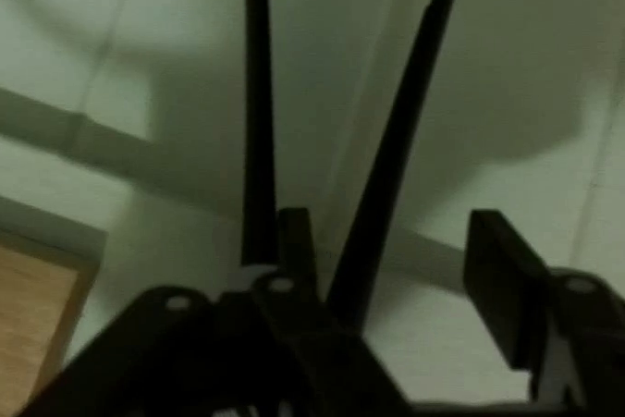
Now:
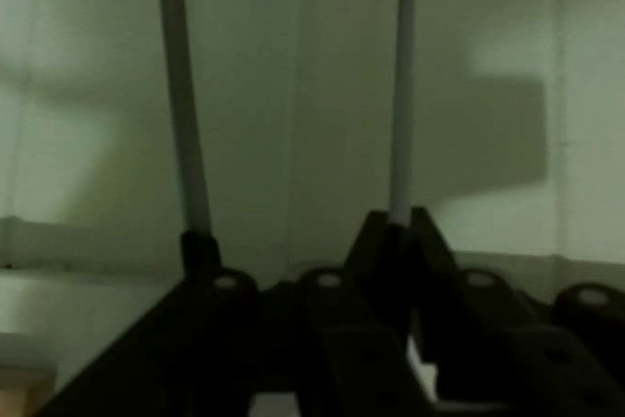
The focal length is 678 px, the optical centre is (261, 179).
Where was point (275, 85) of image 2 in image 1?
[353, 60]
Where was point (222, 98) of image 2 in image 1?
[302, 58]
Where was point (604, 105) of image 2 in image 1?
out of view
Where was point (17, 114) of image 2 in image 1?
[109, 19]
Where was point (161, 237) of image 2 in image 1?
[214, 170]
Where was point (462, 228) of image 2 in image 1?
hidden
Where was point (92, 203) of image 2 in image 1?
[159, 122]
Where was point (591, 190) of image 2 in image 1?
[608, 234]
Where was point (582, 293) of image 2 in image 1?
on the gripper
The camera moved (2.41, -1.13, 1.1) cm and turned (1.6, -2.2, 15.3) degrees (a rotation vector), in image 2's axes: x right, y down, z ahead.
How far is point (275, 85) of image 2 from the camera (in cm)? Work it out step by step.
Match in image 1: (353, 60)
Lens distortion: small
Corrected for the turn = (353, 60) rotated by (-1.6, 2.2, -15.3) degrees = (347, 55)
Parallax in x = 347 - 275 = 72 px
Pixels from centre = 347 - 261 = 86 px
Depth = (focal length * move right - pixels from centre * move ahead) / parallax = (678 * 2.41 - 86 * 1.1) / 72 = (1633.98 - 94.6) / 72 = 1539.38 / 72 = 21.4 cm
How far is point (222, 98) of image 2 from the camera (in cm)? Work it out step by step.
Match in image 1: (302, 58)
Lens distortion: small
Corrected for the turn = (302, 58) rotated by (-1.6, 2.2, -15.3) degrees = (297, 67)
Parallax in x = 297 - 222 = 75 px
Pixels from centre = 297 - 261 = 36 px
Depth = (focal length * move right - pixels from centre * move ahead) / parallax = (678 * 2.41 - 36 * 1.1) / 75 = (1633.98 - 39.6) / 75 = 1594.38 / 75 = 21.3 cm
